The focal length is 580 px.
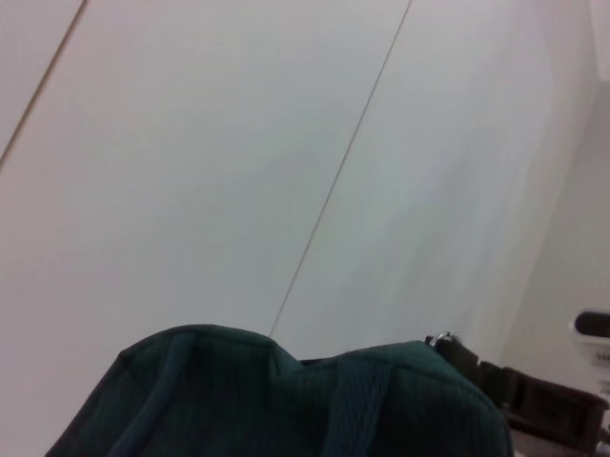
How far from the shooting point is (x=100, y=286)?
47.7 centimetres

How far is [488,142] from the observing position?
1058 millimetres

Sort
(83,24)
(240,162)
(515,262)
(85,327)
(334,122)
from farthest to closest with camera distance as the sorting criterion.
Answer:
(515,262) > (334,122) > (240,162) > (85,327) > (83,24)

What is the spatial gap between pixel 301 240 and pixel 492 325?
0.844 metres

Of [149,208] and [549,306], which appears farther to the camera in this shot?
[549,306]

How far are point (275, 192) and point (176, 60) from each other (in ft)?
0.617

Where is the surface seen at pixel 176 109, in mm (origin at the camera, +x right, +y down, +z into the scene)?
(-103, -103, 492)

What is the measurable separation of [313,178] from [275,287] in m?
0.132

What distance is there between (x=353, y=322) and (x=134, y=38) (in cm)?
51.7

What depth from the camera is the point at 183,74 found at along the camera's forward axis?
1.600ft

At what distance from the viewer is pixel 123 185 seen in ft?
1.539

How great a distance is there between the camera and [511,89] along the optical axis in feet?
3.534

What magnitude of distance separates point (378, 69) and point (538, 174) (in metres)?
0.768

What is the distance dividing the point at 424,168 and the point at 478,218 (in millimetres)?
292

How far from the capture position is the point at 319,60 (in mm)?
623

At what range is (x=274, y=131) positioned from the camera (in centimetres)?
59.6

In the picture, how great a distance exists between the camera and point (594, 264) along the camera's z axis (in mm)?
1484

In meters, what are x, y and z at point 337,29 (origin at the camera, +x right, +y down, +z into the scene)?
(0.042, -0.221, 0.636)

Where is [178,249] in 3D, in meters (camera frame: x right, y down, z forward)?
(-0.110, 0.017, 0.533)

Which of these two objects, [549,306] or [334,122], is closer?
[334,122]

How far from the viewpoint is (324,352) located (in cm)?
79.0

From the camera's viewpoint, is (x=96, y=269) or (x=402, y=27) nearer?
(x=96, y=269)

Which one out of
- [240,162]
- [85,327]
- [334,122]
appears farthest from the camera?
[334,122]
